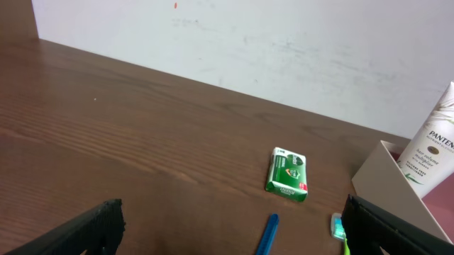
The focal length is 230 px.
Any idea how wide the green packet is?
0.056m.

